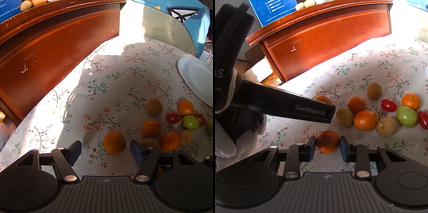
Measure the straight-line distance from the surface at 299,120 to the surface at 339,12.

12.2 inches.

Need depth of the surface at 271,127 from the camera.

9.3 inches.

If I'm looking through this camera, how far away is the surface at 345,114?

6.9 inches.

